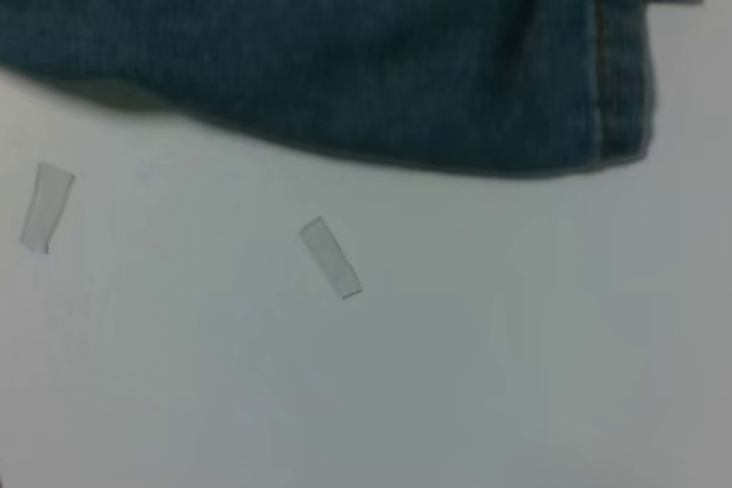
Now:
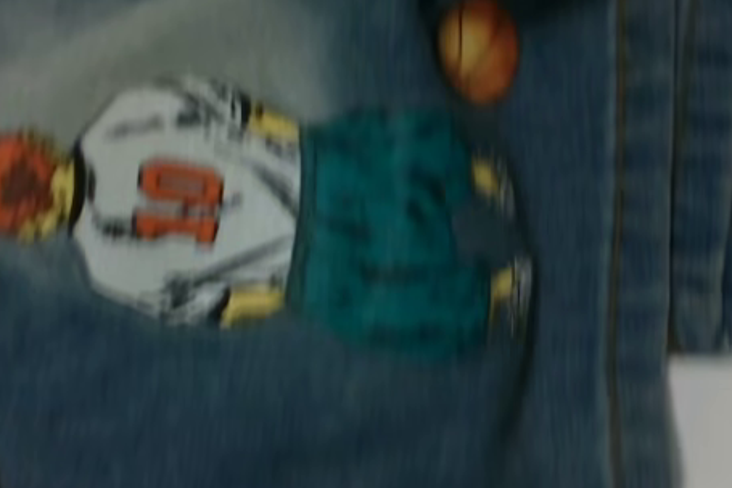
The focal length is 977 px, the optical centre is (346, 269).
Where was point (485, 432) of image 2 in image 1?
[494, 36]
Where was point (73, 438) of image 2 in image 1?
[170, 33]
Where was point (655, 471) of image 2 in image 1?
[632, 80]
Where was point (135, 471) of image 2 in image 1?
[219, 61]
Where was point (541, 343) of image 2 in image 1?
out of view
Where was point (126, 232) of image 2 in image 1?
out of view
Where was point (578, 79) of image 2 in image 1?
out of view
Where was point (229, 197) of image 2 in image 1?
out of view
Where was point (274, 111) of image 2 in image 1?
out of view
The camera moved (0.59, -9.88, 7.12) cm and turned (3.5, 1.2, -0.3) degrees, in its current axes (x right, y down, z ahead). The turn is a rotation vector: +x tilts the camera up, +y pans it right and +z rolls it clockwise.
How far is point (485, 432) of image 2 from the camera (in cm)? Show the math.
Match in image 1: (494, 36)
Lens distortion: small
Without the rotation = (494, 36) rotated by (-3.5, -1.2, 0.3) degrees = (472, 100)
Disparity in y = 100 - 432 = -332 px
Pixels from centre = 100 - 269 = -169 px
Depth = (focal length * move down - pixels from centre * move ahead) / disparity = (977 * (-9.88) - (-169) * 7.12) / (-332) = (-9652.76 - (-1203.28)) / (-332) = -8449.48 / (-332) = 25.5 cm
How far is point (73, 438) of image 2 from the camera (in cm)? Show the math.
Match in image 1: (170, 33)
Lens distortion: small
Without the rotation = (170, 33) rotated by (-3.5, -1.2, 0.3) degrees = (152, 94)
Disparity in y = 94 - 438 = -344 px
Pixels from centre = 94 - 269 = -175 px
Depth = (focal length * move down - pixels from centre * move ahead) / disparity = (977 * (-9.88) - (-175) * 7.12) / (-344) = (-9652.76 - (-1246)) / (-344) = -8406.76 / (-344) = 24.4 cm
